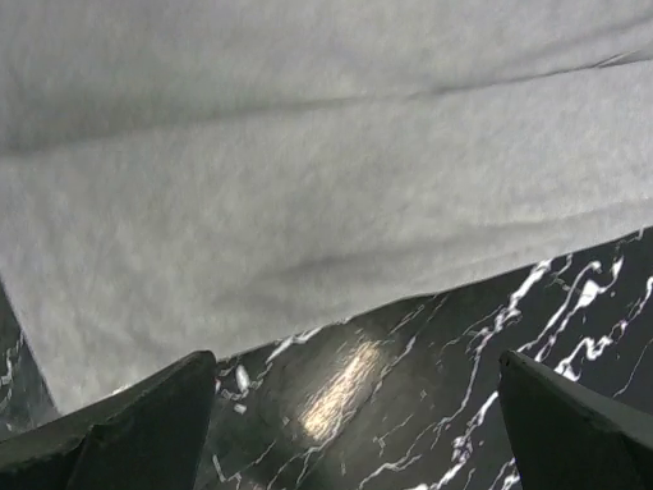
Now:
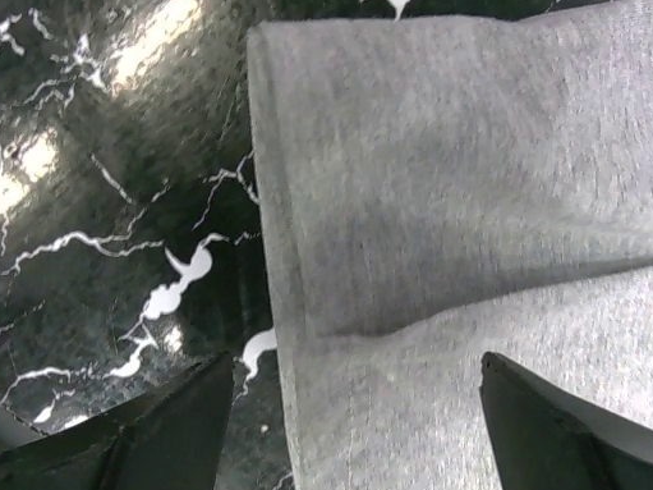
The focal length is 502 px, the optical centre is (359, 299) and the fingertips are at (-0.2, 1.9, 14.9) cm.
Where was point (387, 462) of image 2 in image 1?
[89, 281]
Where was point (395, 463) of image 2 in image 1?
[97, 283]
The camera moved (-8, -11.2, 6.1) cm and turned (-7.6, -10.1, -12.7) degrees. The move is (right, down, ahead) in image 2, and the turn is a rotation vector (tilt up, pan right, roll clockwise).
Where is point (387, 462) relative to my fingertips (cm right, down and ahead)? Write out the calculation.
In image 1: (89, 281)
Lens distortion: small
Without the rotation = (89, 281) rotated by (7.6, 10.1, 12.7) degrees = (206, 171)
Shift in y = 171 - 462 = -291 px
Pixels from centre = 171 - 299 = -128 px
Depth = (focal length * move down - pixels from centre * move ahead) / shift = (502 * (-11.2) - (-128) * 6.1) / (-291) = (-5622.4 - (-780.8)) / (-291) = -4841.6 / (-291) = 16.6 cm
Right of the camera = (x - centre x) * depth / focal length = (387 - 359) * 16.6 / 502 = 0.9 cm
Down from the camera = (y - centre y) * depth / focal length = (462 - 299) * 16.6 / 502 = 5.4 cm
Offset = (right, down, depth) - fingertips = (0.9, 5.4, 16.6) - (-0.2, 1.9, 14.9) = (1.1, 3.5, 1.7) cm
Between the fingers? no
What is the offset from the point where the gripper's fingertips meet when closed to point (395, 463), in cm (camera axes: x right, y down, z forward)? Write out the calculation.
In image 1: (97, 283)
Lens distortion: small
Without the rotation = (97, 283) rotated by (7.6, 10.1, 12.7) degrees = (213, 174)
Shift in y = 174 - 463 = -289 px
Pixels from centre = 174 - 299 = -125 px
Depth = (focal length * move down - pixels from centre * move ahead) / shift = (502 * (-11.2) - (-125) * 6.1) / (-289) = (-5622.4 - (-762.5)) / (-289) = -4859.9 / (-289) = 16.8 cm
Right of the camera = (x - centre x) * depth / focal length = (395 - 359) * 16.8 / 502 = 1.2 cm
Down from the camera = (y - centre y) * depth / focal length = (463 - 299) * 16.8 / 502 = 5.5 cm
Offset = (right, down, depth) - fingertips = (1.2, 5.5, 16.8) - (-0.2, 1.9, 14.9) = (1.4, 3.6, 1.9) cm
Between the fingers? no
